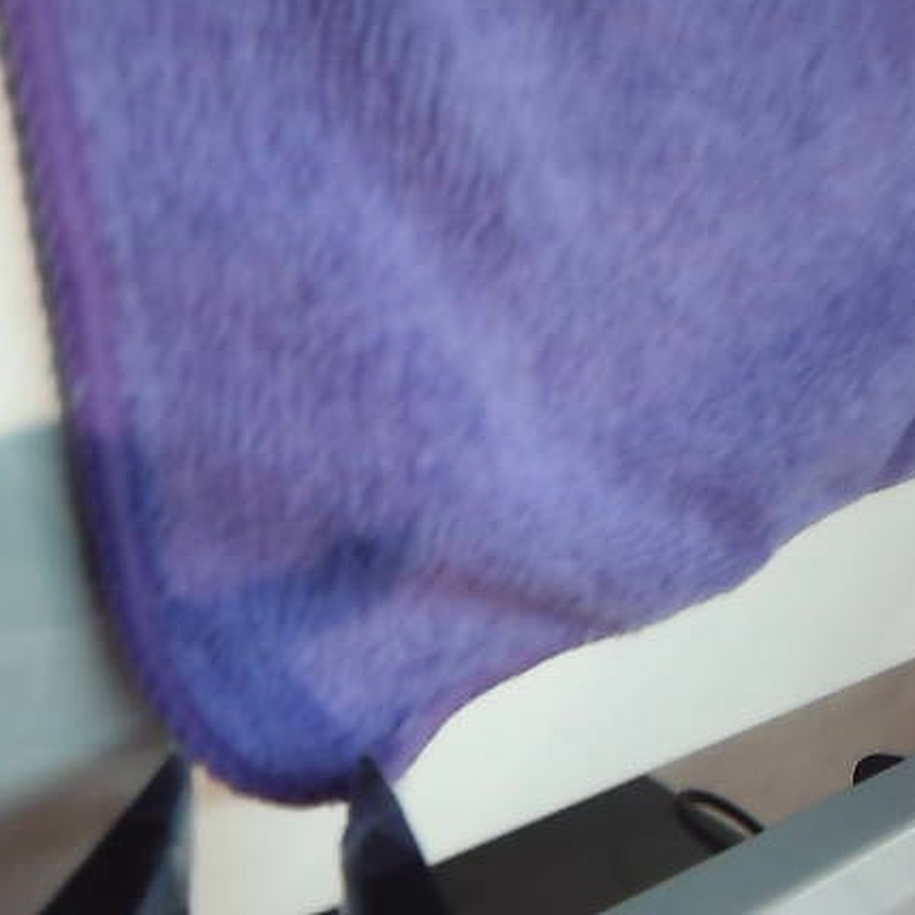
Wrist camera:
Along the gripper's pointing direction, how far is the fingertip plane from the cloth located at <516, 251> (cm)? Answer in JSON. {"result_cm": 5.4}
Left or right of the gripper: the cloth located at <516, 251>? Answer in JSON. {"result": "right"}
